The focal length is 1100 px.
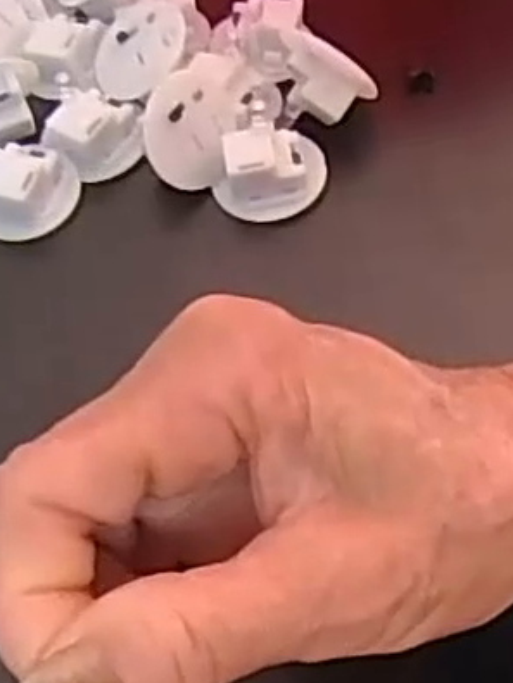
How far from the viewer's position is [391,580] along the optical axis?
0.187m

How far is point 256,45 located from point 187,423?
7.14 inches

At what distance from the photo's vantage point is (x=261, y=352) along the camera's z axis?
0.194 meters

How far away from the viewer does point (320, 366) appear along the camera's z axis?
199mm

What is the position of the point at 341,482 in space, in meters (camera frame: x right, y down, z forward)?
(0.015, 0.025, 0.193)

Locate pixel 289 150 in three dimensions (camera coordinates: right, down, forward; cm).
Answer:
(0.9, -5.4, 31.1)

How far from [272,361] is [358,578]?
0.132ft

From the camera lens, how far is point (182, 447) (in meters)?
0.193

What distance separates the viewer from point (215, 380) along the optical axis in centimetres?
19.2

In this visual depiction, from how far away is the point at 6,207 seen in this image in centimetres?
31.1

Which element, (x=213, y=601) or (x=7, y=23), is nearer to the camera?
(x=213, y=601)

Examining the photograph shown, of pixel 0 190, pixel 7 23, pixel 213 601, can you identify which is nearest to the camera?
pixel 213 601

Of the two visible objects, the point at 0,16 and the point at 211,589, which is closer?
the point at 211,589

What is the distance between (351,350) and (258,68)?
0.526 feet

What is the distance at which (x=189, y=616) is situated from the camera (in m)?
0.183

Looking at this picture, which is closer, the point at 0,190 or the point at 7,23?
the point at 0,190

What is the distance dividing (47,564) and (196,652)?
3.1 cm

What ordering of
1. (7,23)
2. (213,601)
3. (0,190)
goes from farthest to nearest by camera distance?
(7,23) > (0,190) > (213,601)

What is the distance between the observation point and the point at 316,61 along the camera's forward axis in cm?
31.2

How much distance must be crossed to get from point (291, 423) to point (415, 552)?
0.031 meters

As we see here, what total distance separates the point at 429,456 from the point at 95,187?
16.6 cm

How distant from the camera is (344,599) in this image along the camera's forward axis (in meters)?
0.186

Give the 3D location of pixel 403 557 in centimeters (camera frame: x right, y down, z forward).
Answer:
(2.5, 3.7, 18.8)
